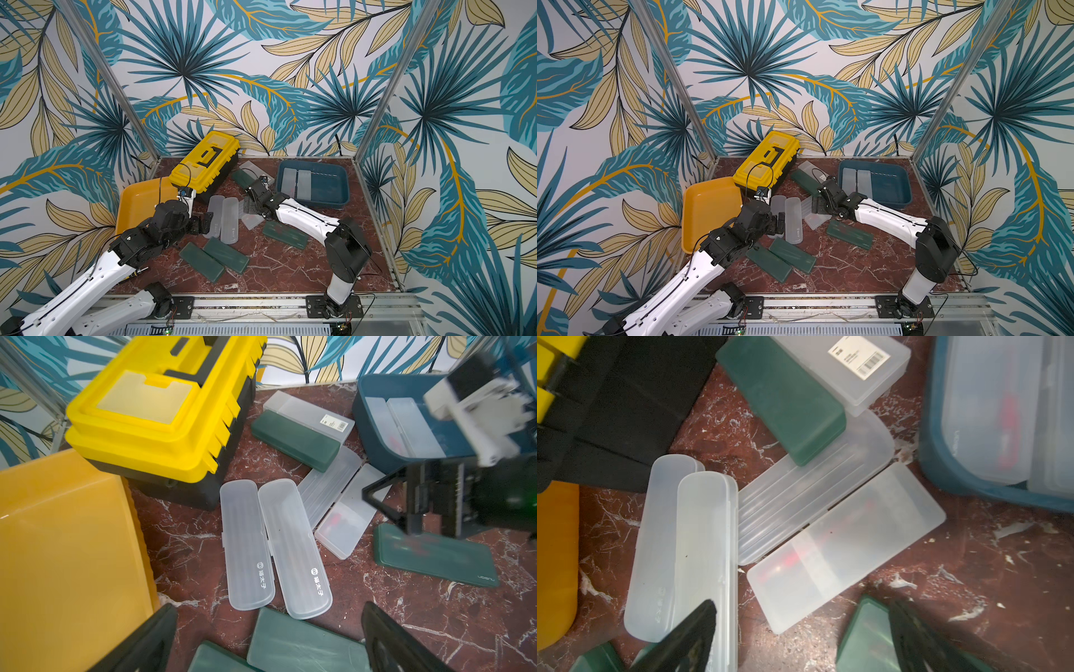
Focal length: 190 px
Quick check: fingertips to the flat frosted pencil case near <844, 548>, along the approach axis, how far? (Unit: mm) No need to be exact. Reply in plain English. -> Looks like 85 mm.
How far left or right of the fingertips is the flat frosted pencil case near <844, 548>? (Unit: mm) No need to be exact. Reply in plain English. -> About 42 mm to the right.
